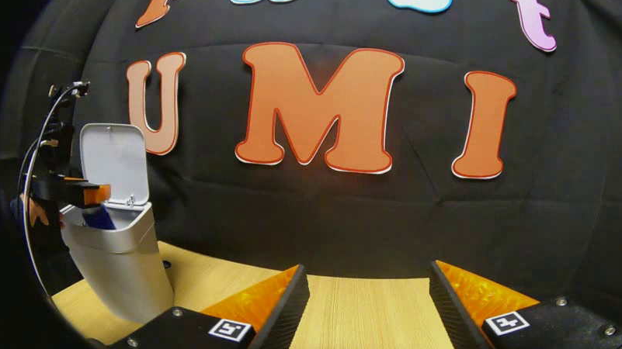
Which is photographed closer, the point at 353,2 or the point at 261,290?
the point at 261,290

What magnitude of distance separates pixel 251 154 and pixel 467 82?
537 mm

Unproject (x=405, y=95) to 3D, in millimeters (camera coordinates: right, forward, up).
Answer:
(200, 483, 193)

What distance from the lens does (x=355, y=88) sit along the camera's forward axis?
1.601ft

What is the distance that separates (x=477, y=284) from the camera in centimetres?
9.3

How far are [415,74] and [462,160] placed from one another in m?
0.25

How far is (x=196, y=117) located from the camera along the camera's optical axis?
1.871ft

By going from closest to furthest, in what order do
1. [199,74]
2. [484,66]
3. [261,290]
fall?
[261,290]
[484,66]
[199,74]

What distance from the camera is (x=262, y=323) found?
0.281 feet

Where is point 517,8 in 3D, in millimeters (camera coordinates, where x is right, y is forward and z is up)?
(561, 363, 543)

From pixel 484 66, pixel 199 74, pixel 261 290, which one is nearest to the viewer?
pixel 261 290

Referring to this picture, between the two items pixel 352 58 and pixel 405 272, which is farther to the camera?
pixel 405 272

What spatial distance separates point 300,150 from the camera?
53.8 cm

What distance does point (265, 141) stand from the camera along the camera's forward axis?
54.6 cm

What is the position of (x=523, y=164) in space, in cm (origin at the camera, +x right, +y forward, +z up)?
(54.5, 47.3, 2.0)

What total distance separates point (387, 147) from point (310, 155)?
6.67 inches

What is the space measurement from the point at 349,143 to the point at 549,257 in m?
0.82

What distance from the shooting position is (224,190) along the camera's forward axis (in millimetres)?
606

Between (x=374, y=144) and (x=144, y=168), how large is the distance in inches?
20.07

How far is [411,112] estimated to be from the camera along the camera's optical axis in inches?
19.30

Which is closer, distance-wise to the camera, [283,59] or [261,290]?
[261,290]

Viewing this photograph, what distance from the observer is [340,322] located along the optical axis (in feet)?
1.53

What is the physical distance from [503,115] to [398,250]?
47.2 centimetres
